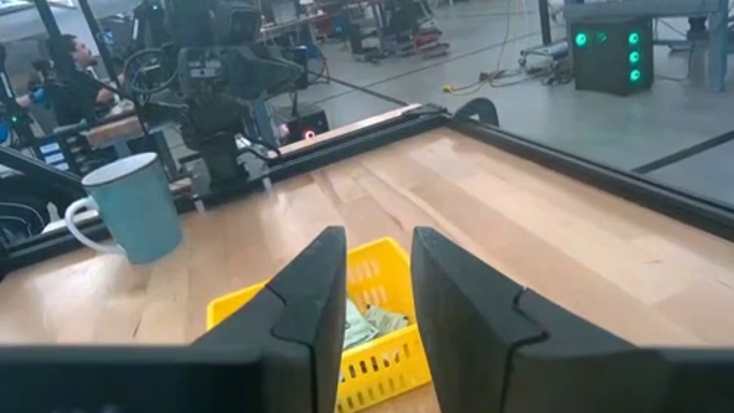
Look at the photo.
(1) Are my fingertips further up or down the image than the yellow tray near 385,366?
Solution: Up.
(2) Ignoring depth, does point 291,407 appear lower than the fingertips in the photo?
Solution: Yes.
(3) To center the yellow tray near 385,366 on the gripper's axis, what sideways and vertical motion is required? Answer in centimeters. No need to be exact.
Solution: Right 2 cm, down 15 cm.
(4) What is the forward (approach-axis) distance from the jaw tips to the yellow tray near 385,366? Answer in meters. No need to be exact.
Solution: Around 0.13 m.
